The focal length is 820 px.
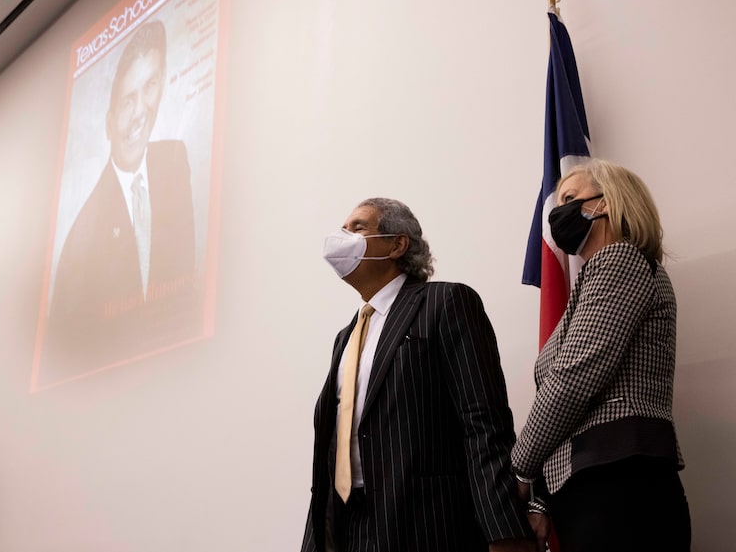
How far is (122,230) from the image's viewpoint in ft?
13.9

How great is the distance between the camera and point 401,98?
10.2 ft

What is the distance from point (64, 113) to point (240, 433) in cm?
297

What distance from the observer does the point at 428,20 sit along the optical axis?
10.2 feet

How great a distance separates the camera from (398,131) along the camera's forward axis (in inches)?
120

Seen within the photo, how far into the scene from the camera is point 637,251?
1.62 m

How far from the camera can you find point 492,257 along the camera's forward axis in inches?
101

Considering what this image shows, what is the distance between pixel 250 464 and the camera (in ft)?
10.1

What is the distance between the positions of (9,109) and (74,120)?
1.31 metres

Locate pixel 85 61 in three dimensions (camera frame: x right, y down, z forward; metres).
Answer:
(-1.77, -1.34, 5.15)

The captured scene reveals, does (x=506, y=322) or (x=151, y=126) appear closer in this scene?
(x=506, y=322)

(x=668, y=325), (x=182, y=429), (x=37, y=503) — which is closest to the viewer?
(x=668, y=325)

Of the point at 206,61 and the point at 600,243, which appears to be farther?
the point at 206,61

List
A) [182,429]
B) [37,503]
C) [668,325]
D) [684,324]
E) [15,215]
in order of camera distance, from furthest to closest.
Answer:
[15,215], [37,503], [182,429], [684,324], [668,325]

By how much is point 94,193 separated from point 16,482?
1.60 m

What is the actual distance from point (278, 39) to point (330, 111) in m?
0.63

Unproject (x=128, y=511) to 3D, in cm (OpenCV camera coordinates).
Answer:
(-102, 100, 350)

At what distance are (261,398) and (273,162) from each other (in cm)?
103

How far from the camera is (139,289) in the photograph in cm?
397

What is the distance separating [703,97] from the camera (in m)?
2.18

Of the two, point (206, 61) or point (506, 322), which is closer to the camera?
point (506, 322)

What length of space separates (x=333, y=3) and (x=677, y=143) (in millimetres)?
1889

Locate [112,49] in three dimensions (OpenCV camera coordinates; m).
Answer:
(-1.52, -1.35, 4.90)
